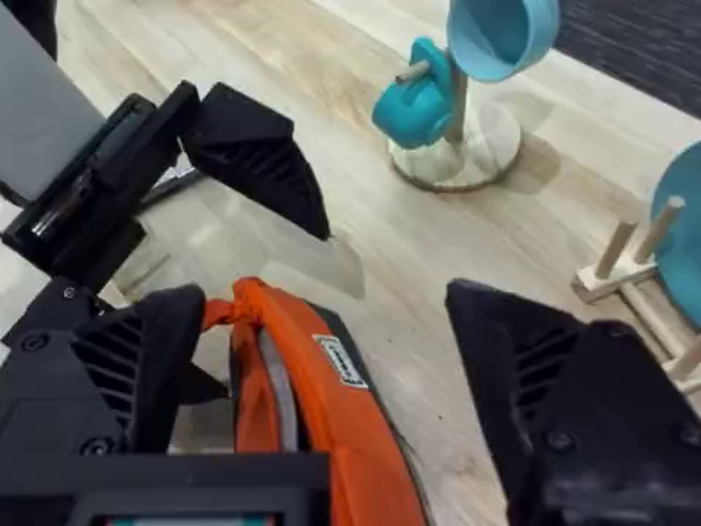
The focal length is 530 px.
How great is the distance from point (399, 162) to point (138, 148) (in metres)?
0.21

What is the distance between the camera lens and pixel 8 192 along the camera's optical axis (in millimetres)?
262

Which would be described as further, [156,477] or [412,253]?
[412,253]

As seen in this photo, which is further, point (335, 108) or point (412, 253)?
point (335, 108)

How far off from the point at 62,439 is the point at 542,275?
307 millimetres

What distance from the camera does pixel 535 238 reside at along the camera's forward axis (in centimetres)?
36.7

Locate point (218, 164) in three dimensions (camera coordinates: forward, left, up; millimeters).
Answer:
(292, 73, 55)

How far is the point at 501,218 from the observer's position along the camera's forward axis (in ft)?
1.25

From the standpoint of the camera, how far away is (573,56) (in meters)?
1.74

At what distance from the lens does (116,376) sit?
131mm

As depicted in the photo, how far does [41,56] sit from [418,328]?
253 millimetres

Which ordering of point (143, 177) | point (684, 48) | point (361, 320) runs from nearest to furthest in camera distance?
point (143, 177) → point (361, 320) → point (684, 48)

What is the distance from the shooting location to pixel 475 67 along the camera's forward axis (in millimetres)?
317

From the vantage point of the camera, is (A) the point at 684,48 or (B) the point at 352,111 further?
(A) the point at 684,48

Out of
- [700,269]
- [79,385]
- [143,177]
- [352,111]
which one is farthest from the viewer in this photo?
[352,111]

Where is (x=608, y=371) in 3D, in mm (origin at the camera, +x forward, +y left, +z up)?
(128, -60, -25)

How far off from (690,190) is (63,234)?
0.32m

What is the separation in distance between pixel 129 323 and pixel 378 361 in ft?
0.68

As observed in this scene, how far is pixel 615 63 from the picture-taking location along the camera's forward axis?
168.9 cm

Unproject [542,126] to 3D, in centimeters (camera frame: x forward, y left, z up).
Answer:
(42.0, -14.8, 10.6)

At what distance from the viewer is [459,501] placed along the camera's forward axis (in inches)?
11.35

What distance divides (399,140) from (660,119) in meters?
0.20

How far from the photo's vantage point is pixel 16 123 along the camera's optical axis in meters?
0.23
